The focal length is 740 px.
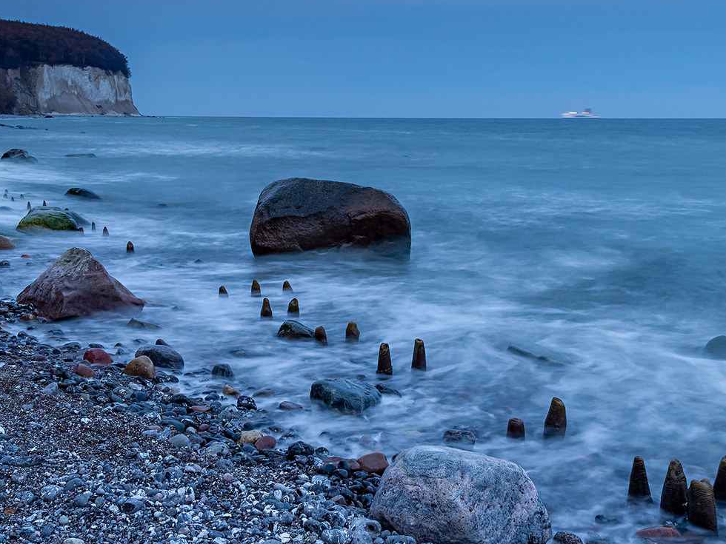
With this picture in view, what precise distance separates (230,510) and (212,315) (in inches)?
169

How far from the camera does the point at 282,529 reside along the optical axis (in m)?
3.50

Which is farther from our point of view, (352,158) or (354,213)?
(352,158)

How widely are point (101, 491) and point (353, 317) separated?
4.38m

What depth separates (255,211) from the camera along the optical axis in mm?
11144

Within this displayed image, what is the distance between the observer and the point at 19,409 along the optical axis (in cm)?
473

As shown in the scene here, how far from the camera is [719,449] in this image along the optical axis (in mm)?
4985

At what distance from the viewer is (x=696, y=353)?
23.3 feet

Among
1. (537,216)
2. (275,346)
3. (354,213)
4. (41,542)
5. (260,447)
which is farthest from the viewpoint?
(537,216)

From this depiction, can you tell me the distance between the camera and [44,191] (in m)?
19.6

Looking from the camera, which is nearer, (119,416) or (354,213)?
(119,416)

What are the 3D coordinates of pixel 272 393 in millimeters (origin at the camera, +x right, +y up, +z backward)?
(-646, -890, -5631)

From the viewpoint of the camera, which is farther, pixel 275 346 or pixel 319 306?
pixel 319 306

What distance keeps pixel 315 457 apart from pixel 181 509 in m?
1.05

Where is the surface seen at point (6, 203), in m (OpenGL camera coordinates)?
(-7.25, 1.44, -16.09)

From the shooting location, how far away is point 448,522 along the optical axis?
3.39 m

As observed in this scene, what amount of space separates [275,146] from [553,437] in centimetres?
4555

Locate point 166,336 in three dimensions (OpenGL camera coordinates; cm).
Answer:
(-175, -57, -698)

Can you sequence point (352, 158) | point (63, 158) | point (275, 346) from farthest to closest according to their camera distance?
point (352, 158), point (63, 158), point (275, 346)

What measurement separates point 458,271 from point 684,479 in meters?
7.09

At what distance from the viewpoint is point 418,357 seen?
20.6ft

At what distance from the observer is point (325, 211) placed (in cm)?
1075

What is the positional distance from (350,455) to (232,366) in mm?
1886
